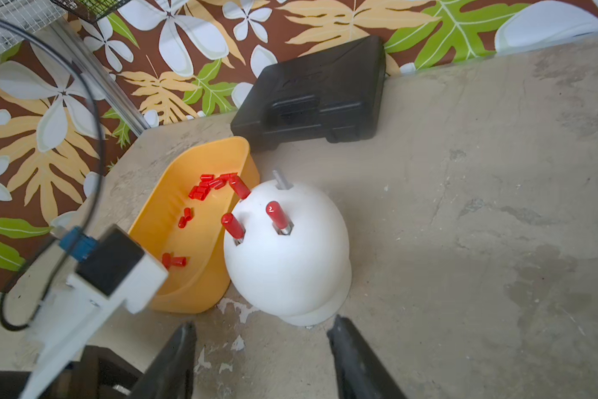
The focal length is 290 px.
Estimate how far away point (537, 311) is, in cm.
21.5
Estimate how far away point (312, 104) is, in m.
0.438
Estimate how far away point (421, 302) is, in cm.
25.2
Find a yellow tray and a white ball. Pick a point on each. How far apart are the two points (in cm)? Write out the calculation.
Yellow tray: at (193, 288), depth ≈ 29.4 cm
White ball: at (290, 274), depth ≈ 21.8 cm
Difference in the image plane ≈ 9.9 cm
Depth difference = 29.4 - 21.8 = 7.6 cm
Distance = √(difference in the image plane² + depth difference²) = √(9.9² + 7.6²) = 12.5 cm
